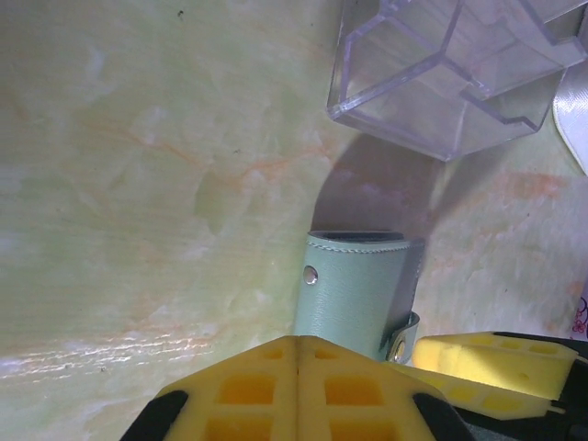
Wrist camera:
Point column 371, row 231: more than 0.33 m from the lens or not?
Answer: no
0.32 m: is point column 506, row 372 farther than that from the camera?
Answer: no
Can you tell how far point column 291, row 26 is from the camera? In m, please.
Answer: 0.129 m
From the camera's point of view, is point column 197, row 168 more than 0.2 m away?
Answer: no
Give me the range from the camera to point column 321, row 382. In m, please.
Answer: 0.068 m
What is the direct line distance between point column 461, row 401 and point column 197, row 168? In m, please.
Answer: 0.111 m
